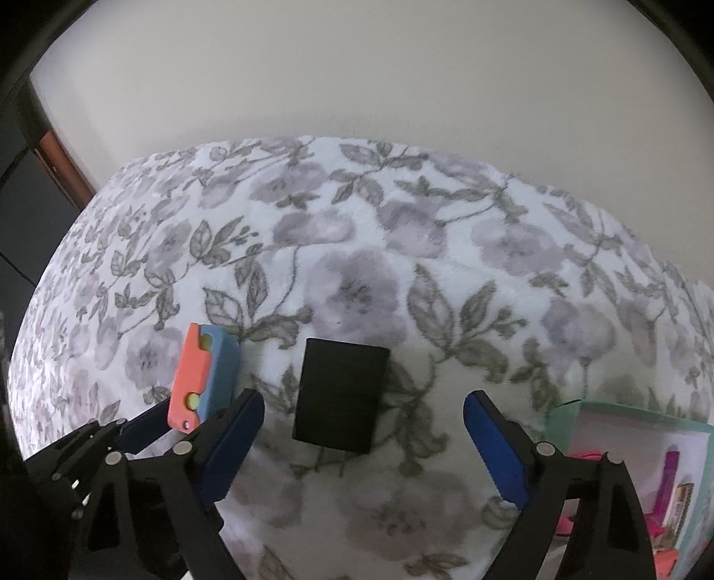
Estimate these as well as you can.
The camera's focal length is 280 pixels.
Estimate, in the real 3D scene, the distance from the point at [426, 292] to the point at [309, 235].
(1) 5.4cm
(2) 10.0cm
(2) 10.0cm
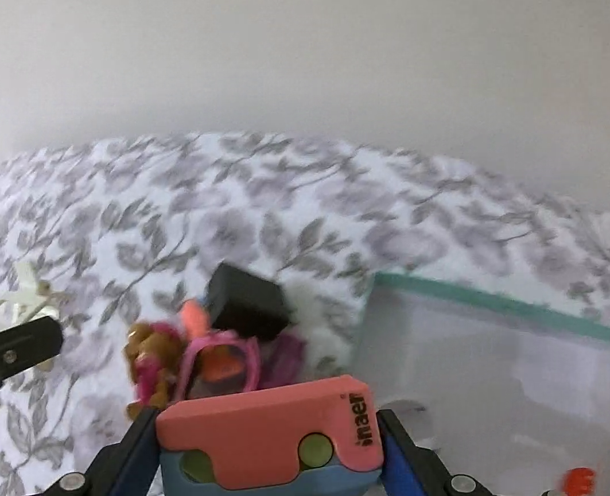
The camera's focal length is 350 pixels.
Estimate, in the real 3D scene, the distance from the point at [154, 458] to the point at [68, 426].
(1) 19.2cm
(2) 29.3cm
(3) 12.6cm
(1) 19.2cm
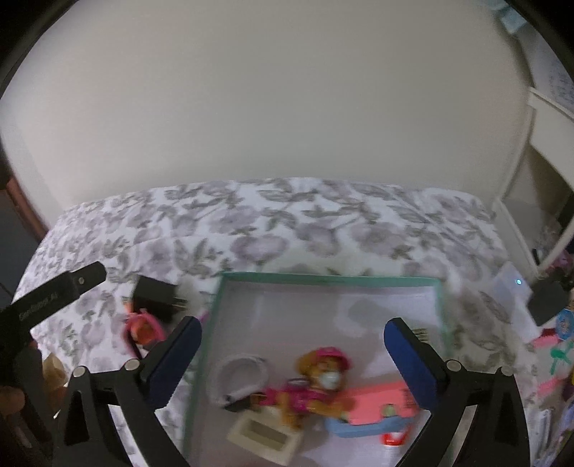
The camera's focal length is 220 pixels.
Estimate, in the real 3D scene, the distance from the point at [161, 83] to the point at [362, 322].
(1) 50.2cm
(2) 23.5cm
(1) 50.2cm
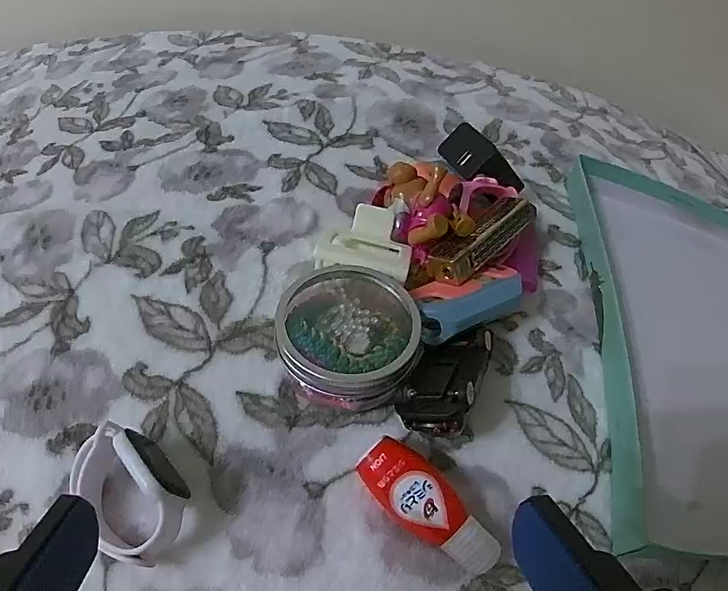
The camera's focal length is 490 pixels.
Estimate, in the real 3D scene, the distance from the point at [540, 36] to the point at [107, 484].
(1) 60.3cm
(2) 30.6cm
(1) 60.3cm
